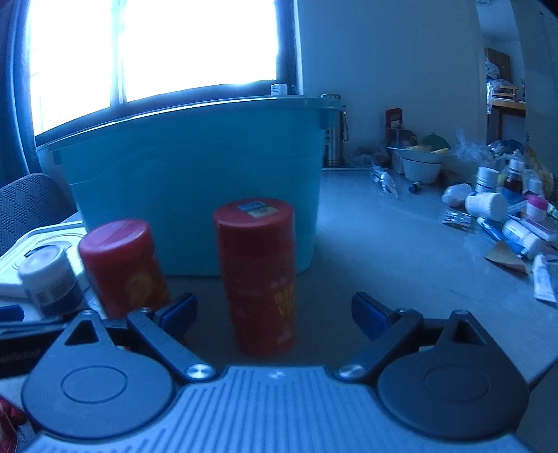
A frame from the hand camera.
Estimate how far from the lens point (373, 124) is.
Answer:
Roughly 30.5 in.
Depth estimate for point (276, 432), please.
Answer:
Roughly 1.5 in.
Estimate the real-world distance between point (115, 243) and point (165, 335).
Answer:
Roughly 2.8 in.
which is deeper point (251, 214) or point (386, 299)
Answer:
Point (386, 299).
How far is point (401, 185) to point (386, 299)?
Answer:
Roughly 17.7 in.
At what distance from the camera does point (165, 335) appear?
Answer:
Roughly 2.8 in.
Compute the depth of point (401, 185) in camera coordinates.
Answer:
Roughly 22.7 in.
